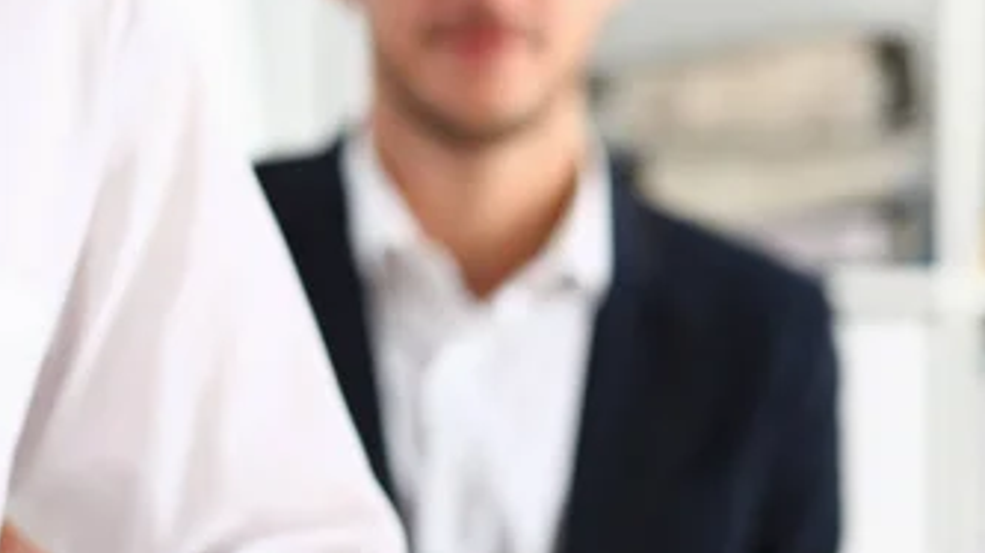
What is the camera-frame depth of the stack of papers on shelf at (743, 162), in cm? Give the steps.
Edge pixels: (601, 131), (928, 133)
True span across the view ≈ 38.2 cm
Span in pixels = √((928 − 601)² + (133 − 131)²) = 327 px
Focal length ≈ 2670 px
Distance = focal length × true span / span in pixels = 2670 × 38.2 / 327 = 311.9 cm
